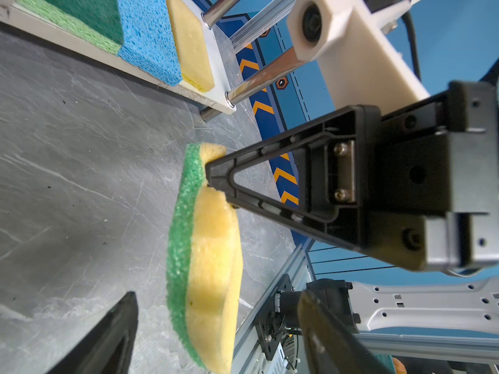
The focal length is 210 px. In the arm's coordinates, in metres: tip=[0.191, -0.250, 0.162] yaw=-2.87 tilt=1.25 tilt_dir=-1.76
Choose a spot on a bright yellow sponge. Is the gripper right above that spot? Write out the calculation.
Bright yellow sponge: pixel (186, 25)
Going straight down, the gripper lands at: (68, 314)
Offset right in the image: about 0.002 m
Offset up in the image: about 0.325 m
Image right, in the arm's axes = (cos(yaw), sin(yaw)) = (cos(-2.87), sin(-2.87)) = (-0.963, -0.268)
Image up, in the arm's axes = (-sin(yaw), cos(yaw)) = (0.268, -0.963)
Move = offset right * image right + offset up * image up = 0.002 * (-0.963, -0.268) + 0.325 * (0.268, -0.963) = (0.085, -0.314) m
New position = tip + move = (0.191, -0.250) + (0.085, -0.314) = (0.276, -0.564) m
Length of the move = sqrt(0.085^2 + (-0.314)^2) = 0.325 m
Lined up (within 0.02 m)? 0.325 >= 0.02, so no
